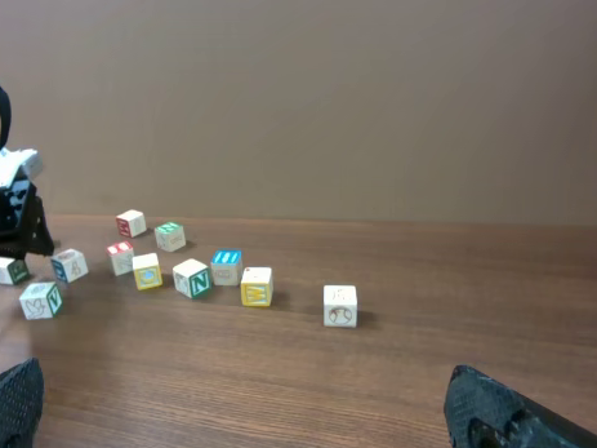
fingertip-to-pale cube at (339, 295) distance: 31.7 cm
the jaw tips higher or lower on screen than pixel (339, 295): lower
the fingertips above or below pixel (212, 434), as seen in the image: above
